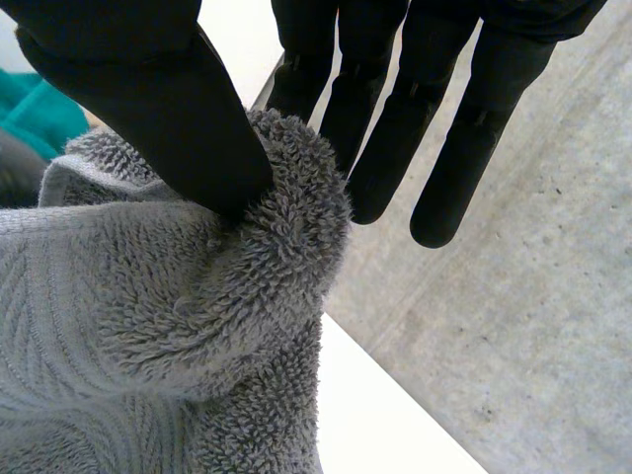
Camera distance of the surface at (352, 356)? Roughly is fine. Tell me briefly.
The depth of the surface at (352, 356) is 69 centimeters.
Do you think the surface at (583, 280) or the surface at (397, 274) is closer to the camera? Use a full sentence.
Comparing the surface at (583, 280) with the surface at (397, 274), the nearer to the camera is the surface at (583, 280).
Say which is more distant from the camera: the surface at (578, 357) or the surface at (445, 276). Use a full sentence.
In terms of distance to the camera, between the surface at (578, 357) and the surface at (445, 276) the larger belongs to the surface at (445, 276).
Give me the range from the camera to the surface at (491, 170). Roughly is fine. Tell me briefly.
The surface at (491, 170) sits 66 centimeters from the camera.
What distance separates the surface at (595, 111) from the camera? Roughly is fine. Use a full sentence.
The distance between the lens and the surface at (595, 111) is 59 centimeters.
